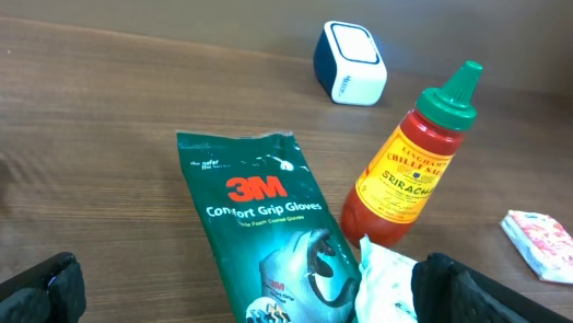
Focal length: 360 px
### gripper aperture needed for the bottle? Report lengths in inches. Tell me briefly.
Close to 2.0 inches.

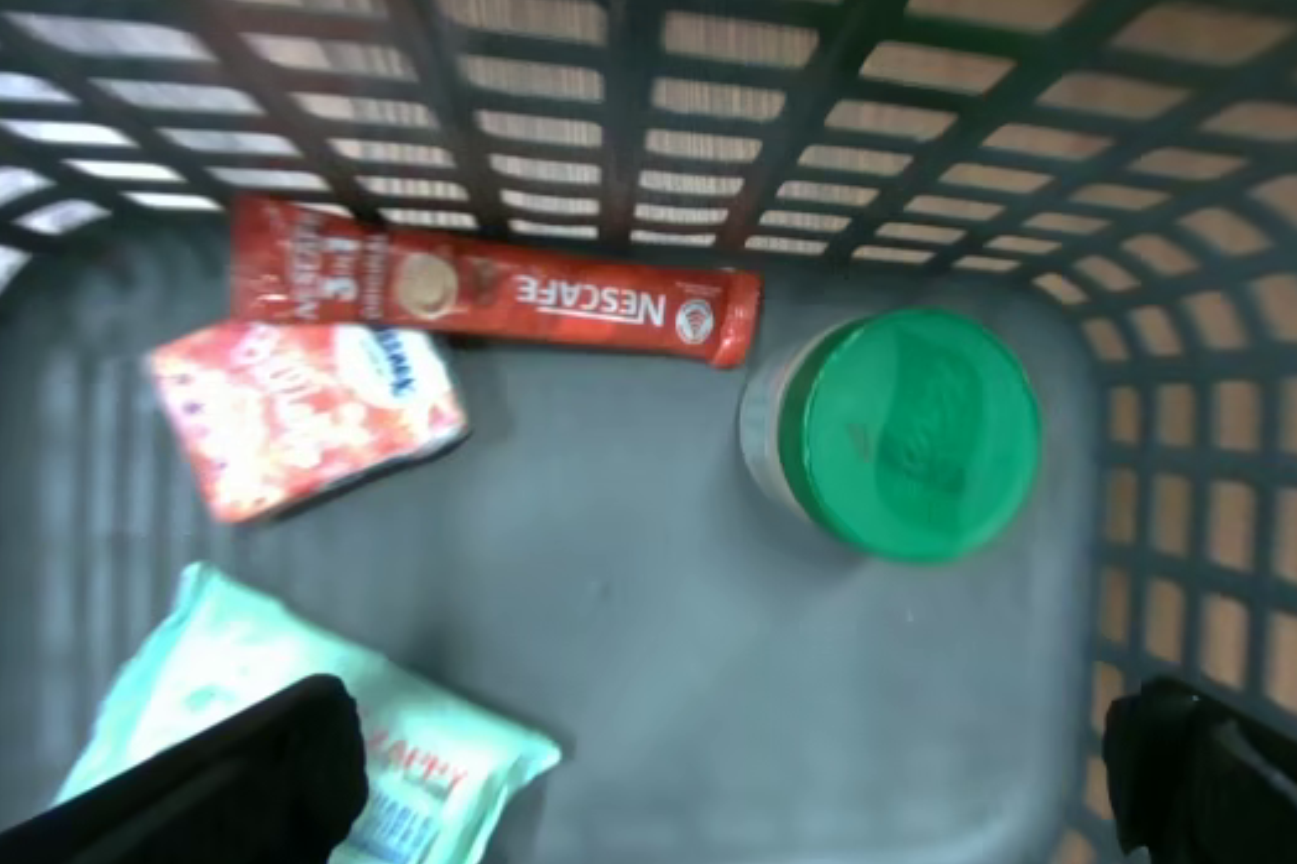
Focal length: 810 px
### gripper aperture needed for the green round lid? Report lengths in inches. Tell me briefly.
Close to 2.7 inches.

